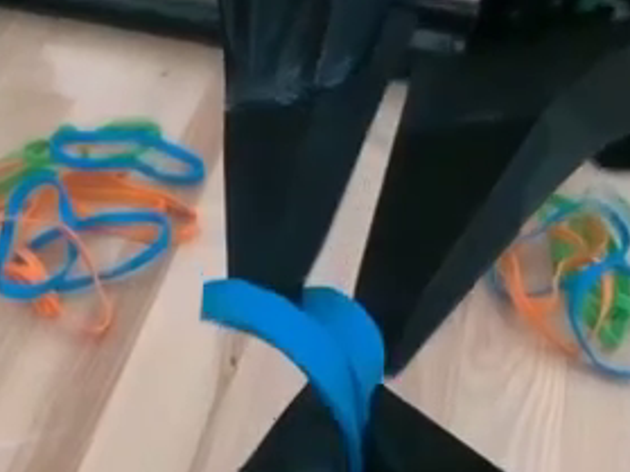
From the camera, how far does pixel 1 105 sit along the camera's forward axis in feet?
1.358

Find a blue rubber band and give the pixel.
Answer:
[287, 319]

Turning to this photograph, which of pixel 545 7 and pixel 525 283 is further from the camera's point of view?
pixel 525 283

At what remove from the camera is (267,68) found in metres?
0.113

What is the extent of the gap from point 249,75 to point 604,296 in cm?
26.5

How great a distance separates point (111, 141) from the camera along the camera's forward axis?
38.6cm

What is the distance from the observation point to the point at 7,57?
442 millimetres

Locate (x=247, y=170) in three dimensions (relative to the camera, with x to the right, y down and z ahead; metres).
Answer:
(-0.011, -0.010, 0.114)

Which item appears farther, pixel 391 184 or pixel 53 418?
pixel 53 418

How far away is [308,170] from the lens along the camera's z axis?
0.352 feet

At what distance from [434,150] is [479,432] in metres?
0.195

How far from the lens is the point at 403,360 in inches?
4.89

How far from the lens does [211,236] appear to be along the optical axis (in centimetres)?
36.2

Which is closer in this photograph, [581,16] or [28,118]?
[581,16]

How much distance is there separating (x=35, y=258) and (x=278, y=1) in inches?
10.06

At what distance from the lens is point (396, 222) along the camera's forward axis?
0.455 feet

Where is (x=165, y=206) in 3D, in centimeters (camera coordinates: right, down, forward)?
(-7.6, -1.4, 36.8)
